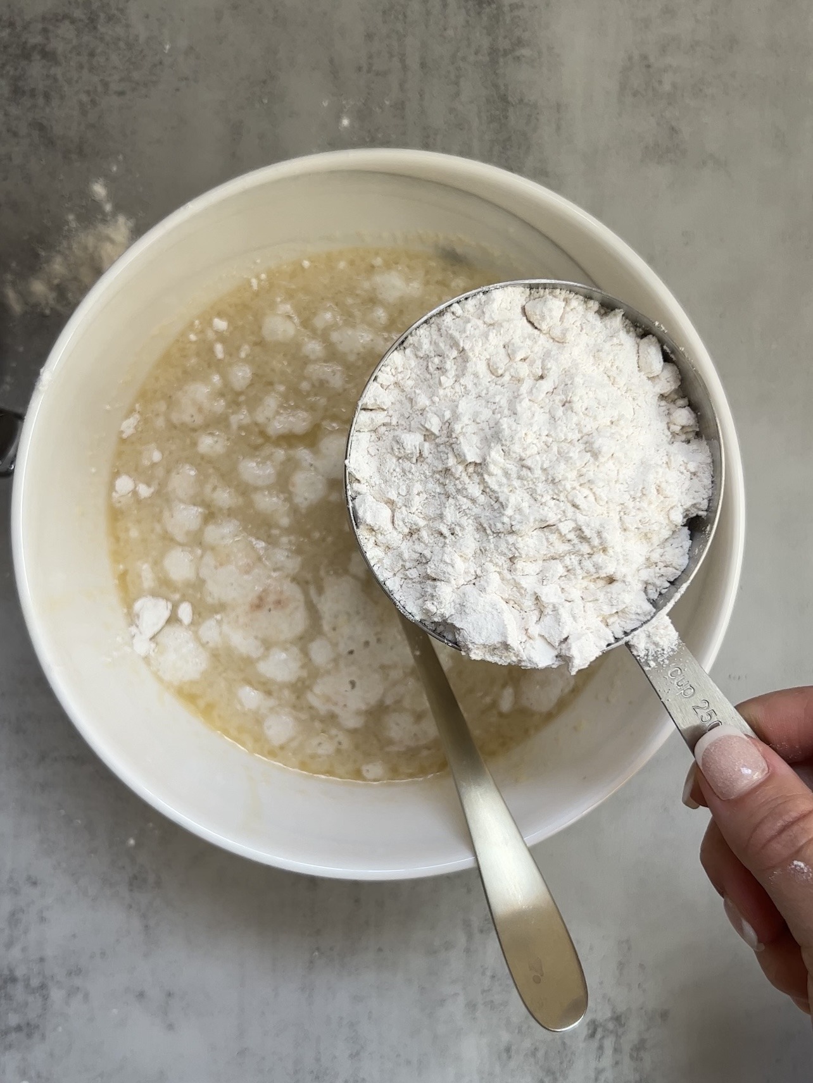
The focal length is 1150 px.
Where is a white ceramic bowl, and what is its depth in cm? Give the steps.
Position in the image: (83, 481)
Opposite edges: (301, 161), (333, 871)
Span in pixels = √((333 − 301)² + (871 − 161)²) = 711 px
Actual span ≈ 19.5 cm
Distance from the camera = focal length × actual span ÷ span in pixels = 1150 × 19.5 ÷ 711 = 31.5 cm
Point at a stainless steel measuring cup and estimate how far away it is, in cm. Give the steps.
Position in the image: (677, 662)
Opposite edges: (537, 278), (715, 724)
Span in pixels = √((715 − 537)² + (724 − 278)²) = 480 px
Actual span ≈ 11.5 cm
Distance from the camera = focal length × actual span ÷ span in pixels = 1150 × 11.5 ÷ 480 = 27.6 cm
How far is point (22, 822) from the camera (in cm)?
35.0
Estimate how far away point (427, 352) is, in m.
0.273
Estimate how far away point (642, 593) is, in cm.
26.8
